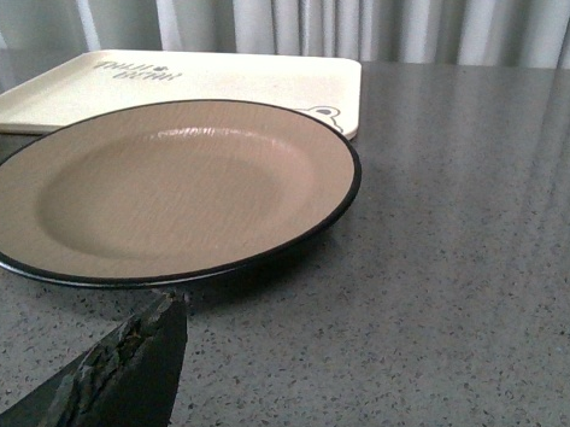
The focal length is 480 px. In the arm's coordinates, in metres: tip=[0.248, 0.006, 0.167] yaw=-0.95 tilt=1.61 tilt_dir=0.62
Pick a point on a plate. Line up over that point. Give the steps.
Plate: at (169, 192)
Spot straight below the gripper: below the image
Error right in the image ≈ -0.121 m
Error up in the image ≈ 0.212 m
Image right, in the arm's axes = (cos(yaw), sin(yaw)) = (cos(-0.95), sin(-0.95)) = (0.582, -0.813)
Image up, in the arm's axes = (-sin(yaw), cos(yaw)) = (0.813, 0.582)
Move = error right × image right + error up × image up = -0.121 × (0.582, -0.813) + 0.212 × (0.813, 0.582) = (0.102, 0.222) m
New position = tip + move = (0.248, 0.006) + (0.102, 0.222) = (0.350, 0.228) m
Distance to move = √(0.102² + 0.222²) = 0.244 m
Lined up already (within 0.02 m)? 0.244 ≥ 0.02, so no
